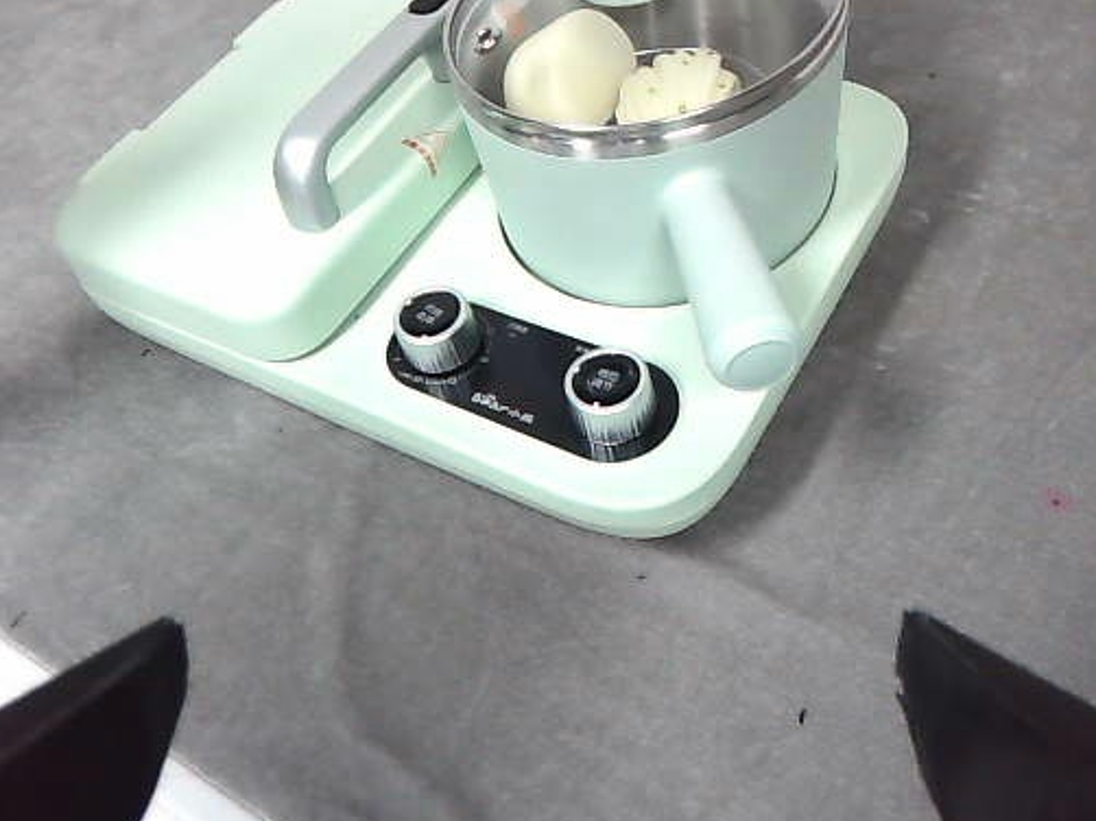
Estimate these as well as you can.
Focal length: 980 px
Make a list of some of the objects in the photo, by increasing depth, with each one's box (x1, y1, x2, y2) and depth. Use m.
- pale yellow food piece: [616, 48, 738, 124]; 0.395 m
- pale yellow food piece: [504, 9, 635, 127]; 0.412 m

